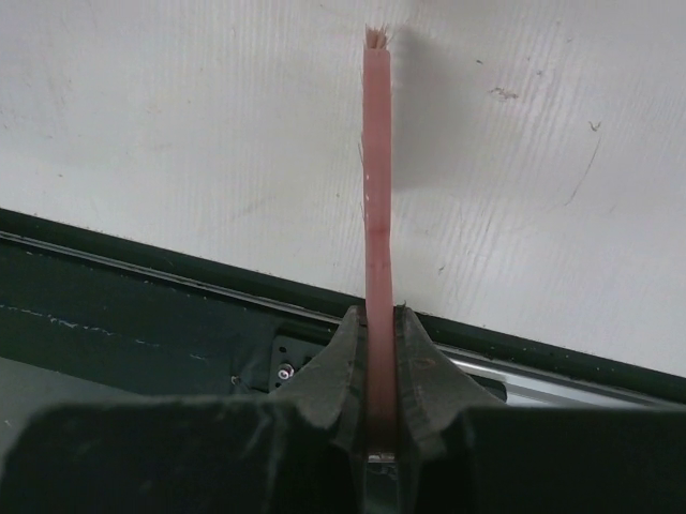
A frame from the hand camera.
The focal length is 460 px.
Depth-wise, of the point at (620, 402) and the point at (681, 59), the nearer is the point at (681, 59).
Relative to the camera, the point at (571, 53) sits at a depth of twenty-six centimetres.
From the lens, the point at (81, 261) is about forty-two centimetres away.
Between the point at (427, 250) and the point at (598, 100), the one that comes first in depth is the point at (598, 100).
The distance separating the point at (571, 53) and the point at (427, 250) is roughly fifteen centimetres.
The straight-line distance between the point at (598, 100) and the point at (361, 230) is seventeen centimetres.
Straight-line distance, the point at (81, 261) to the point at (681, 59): forty-six centimetres.
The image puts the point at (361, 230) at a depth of thirty-four centimetres.
